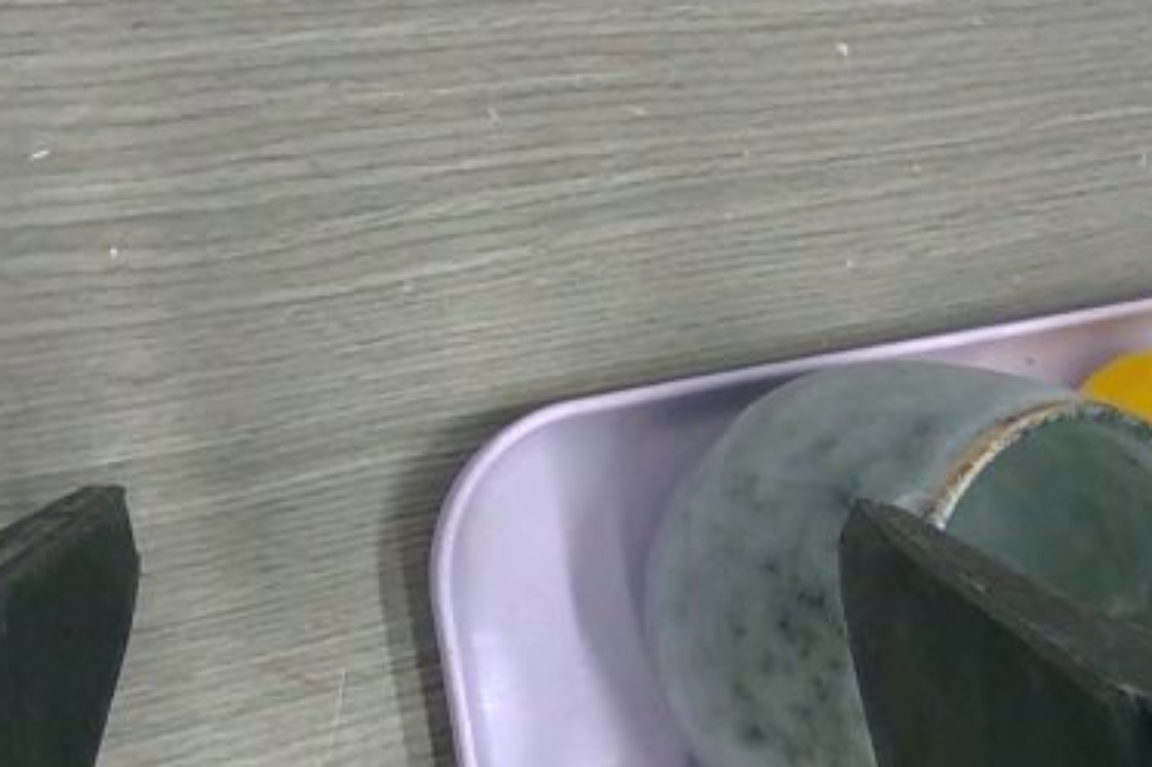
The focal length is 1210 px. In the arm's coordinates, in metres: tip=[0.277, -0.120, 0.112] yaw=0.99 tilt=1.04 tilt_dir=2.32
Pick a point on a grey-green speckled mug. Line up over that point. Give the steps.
Grey-green speckled mug: at (1067, 485)
Going straight down, the gripper lands at: (302, 516)
Offset right in the image ≈ 0.131 m
Offset up in the image ≈ 0.007 m
Image right, in the arm's axes = (cos(yaw), sin(yaw)) = (cos(0.99), sin(0.99)) = (0.549, 0.836)
Image up, in the arm's axes = (-sin(yaw), cos(yaw)) = (-0.836, 0.549)
Move = offset right · image right + offset up · image up = 0.131 · (0.549, 0.836) + 0.007 · (-0.836, 0.549) = (0.066, 0.113) m
New position = tip + move = (0.277, -0.120) + (0.066, 0.113) = (0.343, -0.007) m
Distance to move = √(0.066² + 0.113²) = 0.131 m
Lined up before moving (within 0.02 m)? 0.131 ≥ 0.02, so no
